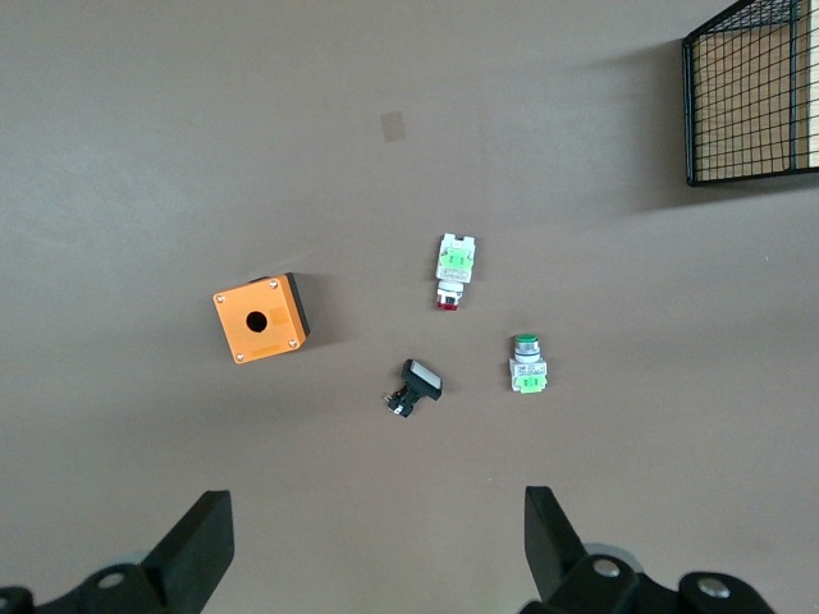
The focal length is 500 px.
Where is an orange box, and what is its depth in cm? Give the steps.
Pixel: (260, 312)
Edge pixels: (250, 281), (274, 353)
Apparent size = sqrt((274 - 250)^2 + (353 - 281)^2) = 76 px
Physical size ≈ 7.7 cm
Distance from the camera = focal length * physical size / apparent size = 500 * 7.7 / 76 = 50.7 cm
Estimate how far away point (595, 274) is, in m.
0.57
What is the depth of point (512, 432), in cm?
60.5
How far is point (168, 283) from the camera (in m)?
0.56
